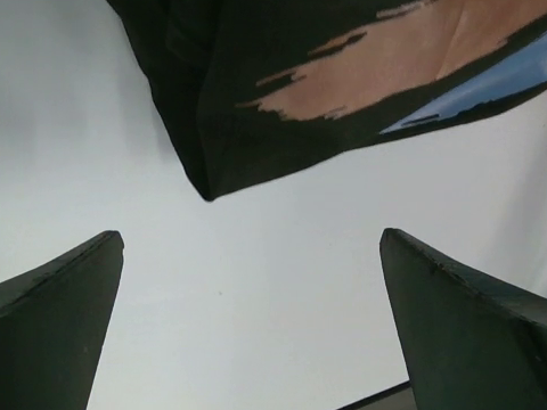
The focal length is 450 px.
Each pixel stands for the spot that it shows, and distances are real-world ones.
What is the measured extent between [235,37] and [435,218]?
256 mm

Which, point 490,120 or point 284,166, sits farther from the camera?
point 490,120

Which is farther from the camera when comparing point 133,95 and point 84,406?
point 133,95

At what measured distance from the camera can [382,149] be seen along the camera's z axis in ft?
0.872

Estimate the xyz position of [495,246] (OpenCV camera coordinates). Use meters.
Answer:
(0.205, 0.038, 0.420)

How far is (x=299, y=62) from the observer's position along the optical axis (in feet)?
0.449

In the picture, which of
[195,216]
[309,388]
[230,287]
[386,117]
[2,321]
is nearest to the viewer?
[2,321]

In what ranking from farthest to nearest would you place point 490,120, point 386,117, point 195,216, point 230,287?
point 490,120
point 230,287
point 195,216
point 386,117

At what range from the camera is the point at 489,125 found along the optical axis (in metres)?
0.313

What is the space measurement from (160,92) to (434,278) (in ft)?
0.404

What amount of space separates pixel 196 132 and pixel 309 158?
0.152 ft

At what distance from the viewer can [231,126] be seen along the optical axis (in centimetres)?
16.1

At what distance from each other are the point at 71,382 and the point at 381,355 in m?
0.349

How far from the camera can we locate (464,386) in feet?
0.313

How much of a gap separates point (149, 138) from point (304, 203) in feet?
0.335

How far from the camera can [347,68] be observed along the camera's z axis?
14.4 cm

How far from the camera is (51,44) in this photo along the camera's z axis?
0.148m

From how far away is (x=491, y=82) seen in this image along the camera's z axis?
0.614 feet

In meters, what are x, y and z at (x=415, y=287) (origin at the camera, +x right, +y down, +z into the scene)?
(0.038, 0.022, 0.122)

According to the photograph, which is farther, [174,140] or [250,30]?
[174,140]

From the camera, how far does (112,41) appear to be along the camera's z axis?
15.7 cm

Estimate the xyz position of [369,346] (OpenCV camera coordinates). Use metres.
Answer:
(0.082, 0.122, 0.390)
